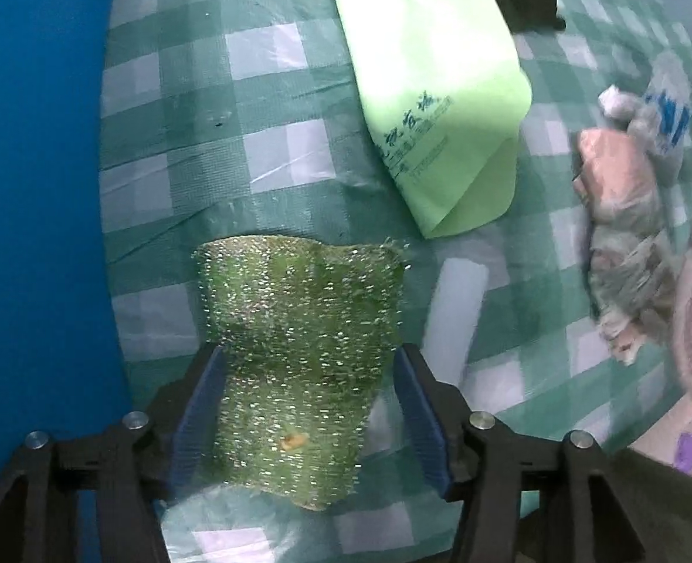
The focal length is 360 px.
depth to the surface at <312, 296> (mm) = 134
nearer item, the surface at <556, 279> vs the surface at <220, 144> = surface at <220, 144>
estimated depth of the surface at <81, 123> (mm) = 105
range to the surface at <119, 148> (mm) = 125
